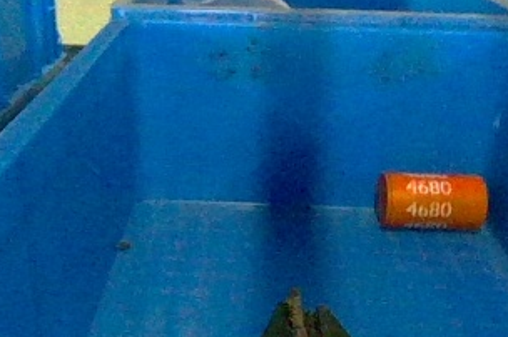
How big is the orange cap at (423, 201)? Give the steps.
True span ≈ 8.4 cm
Edges: (378, 200), (488, 203)
Span in pixels = sqrt((488 - 378)^2 + (203 - 200)^2) = 110 px
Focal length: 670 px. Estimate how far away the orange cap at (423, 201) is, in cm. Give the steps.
Depth = focal length * true span / span in pixels = 670 * 8.4 / 110 = 51.2 cm
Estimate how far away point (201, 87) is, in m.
0.535
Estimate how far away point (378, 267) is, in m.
0.493
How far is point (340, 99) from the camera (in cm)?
53.4
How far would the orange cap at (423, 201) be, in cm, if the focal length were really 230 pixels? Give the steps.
Depth = focal length * true span / span in pixels = 230 * 8.4 / 110 = 17.6 cm
